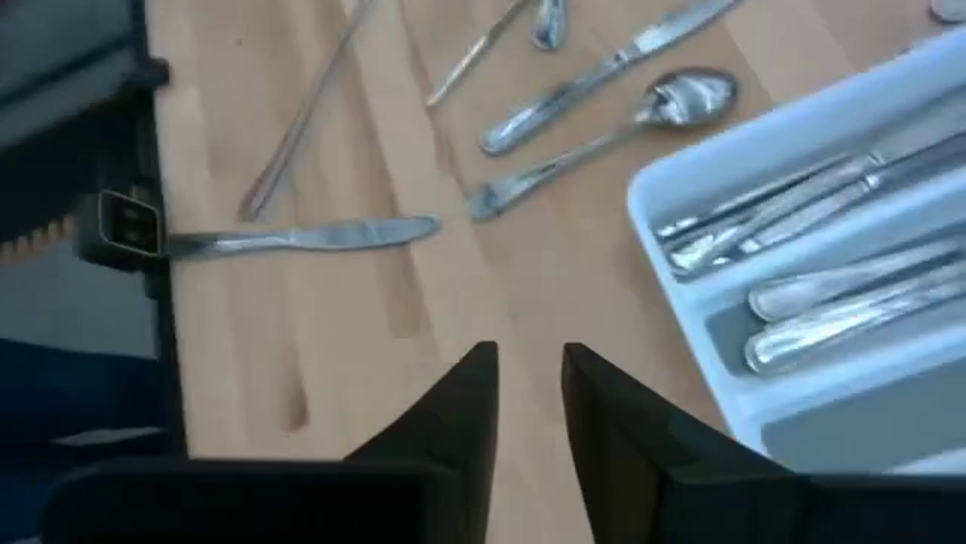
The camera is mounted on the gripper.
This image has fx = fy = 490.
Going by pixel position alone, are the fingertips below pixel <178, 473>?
no
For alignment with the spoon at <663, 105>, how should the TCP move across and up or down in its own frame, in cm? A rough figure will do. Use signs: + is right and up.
[10, 5]
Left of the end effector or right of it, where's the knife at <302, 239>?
left
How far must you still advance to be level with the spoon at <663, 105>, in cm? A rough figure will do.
22
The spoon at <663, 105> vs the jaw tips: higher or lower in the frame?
higher
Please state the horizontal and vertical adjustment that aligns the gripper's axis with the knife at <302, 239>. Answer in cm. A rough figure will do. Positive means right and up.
[-14, -4]
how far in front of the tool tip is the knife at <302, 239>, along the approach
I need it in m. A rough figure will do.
0.23
